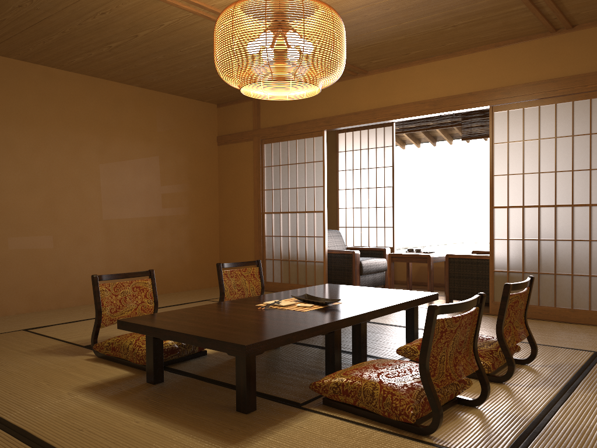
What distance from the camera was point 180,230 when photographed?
6630 millimetres

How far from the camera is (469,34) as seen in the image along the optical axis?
4499mm

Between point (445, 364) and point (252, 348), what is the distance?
834 millimetres

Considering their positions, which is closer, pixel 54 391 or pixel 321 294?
pixel 54 391

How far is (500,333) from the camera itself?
2787 mm

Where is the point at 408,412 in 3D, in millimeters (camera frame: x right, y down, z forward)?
(455, 735, 2139)

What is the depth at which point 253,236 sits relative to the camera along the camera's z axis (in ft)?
22.1

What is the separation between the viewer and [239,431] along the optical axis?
219cm

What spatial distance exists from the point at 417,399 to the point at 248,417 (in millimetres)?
760

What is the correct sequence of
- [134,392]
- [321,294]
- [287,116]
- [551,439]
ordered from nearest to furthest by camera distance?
1. [551,439]
2. [134,392]
3. [321,294]
4. [287,116]

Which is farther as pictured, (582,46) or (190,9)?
(582,46)

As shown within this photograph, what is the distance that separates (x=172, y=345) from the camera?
322 cm

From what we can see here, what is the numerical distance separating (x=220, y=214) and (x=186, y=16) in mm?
3391

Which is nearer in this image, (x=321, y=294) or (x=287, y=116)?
(x=321, y=294)

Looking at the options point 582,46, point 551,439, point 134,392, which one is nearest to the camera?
point 551,439

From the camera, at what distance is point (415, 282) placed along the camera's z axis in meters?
7.12

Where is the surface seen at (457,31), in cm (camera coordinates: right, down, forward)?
(136, -174, 442)

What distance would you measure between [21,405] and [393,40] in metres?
3.99

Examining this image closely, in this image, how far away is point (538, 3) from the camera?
3878 millimetres

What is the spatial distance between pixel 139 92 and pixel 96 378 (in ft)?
13.5

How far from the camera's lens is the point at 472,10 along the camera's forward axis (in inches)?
157

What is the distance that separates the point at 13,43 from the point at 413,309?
414 cm

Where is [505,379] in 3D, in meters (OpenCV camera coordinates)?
(1.11, 0.78, 2.78)
